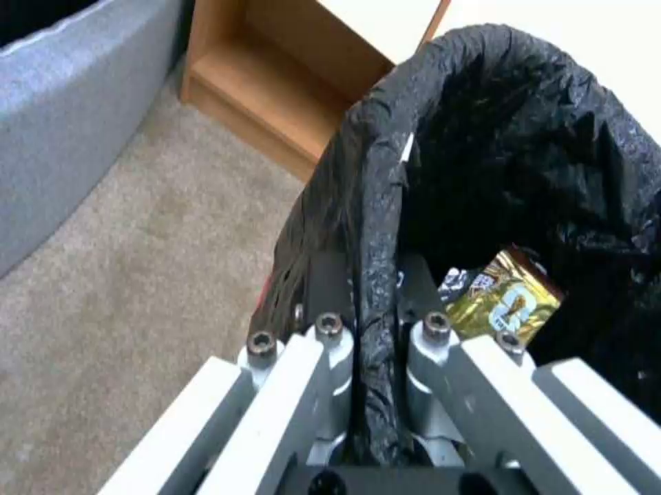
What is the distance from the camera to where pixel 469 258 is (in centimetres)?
25.5

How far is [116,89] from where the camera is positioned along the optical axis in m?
0.463

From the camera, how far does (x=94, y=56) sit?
39.3cm

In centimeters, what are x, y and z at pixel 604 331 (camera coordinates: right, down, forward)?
(18.1, 4.3, 22.1)

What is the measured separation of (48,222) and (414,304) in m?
0.508

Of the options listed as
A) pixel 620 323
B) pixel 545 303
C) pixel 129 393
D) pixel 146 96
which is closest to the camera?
pixel 620 323

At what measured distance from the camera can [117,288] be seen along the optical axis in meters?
0.456

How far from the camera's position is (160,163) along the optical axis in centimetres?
59.6

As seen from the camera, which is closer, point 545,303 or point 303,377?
point 303,377

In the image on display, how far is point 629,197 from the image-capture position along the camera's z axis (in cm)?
19.1

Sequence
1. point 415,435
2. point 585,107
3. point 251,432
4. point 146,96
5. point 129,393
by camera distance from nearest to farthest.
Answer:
point 251,432
point 415,435
point 585,107
point 129,393
point 146,96

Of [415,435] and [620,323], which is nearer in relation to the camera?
[415,435]

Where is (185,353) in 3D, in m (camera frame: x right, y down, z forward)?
(-0.196, 0.111, 0.458)

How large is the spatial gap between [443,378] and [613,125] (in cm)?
17.4

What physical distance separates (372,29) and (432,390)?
23.14 inches

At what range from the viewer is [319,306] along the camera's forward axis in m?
0.096

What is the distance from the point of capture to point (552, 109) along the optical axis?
183 mm

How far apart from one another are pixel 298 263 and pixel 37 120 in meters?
0.362

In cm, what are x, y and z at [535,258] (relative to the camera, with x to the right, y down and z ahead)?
(14.6, 0.7, 23.9)

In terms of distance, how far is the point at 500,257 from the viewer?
243mm

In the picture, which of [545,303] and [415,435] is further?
[545,303]

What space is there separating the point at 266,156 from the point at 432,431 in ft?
2.305

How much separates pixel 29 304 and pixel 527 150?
1.722 feet
